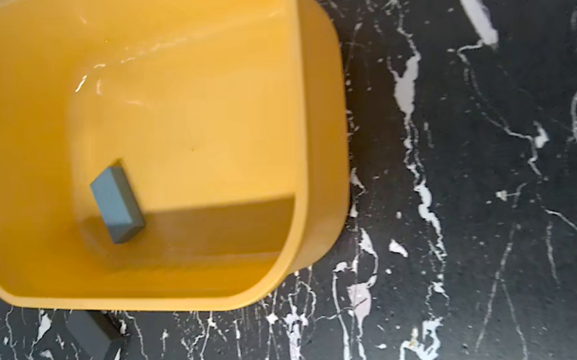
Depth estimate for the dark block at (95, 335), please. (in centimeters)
34.1
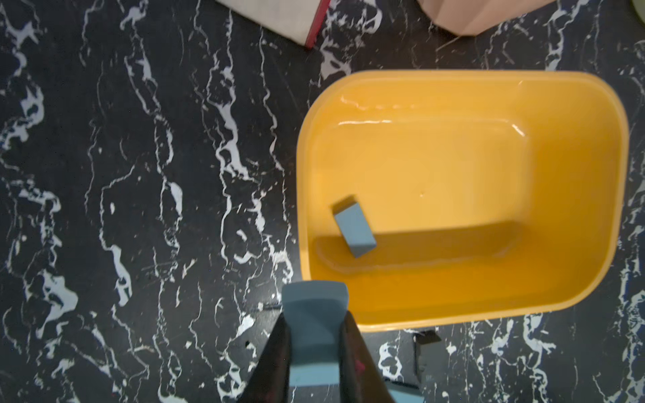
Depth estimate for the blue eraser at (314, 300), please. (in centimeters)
8.2
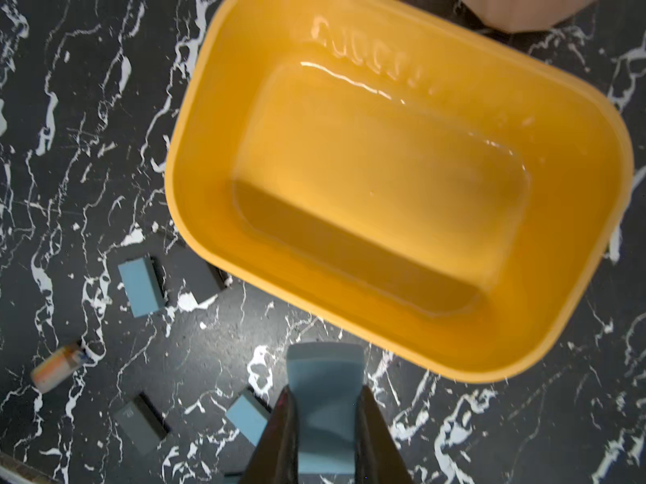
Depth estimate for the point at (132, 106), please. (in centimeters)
23.3
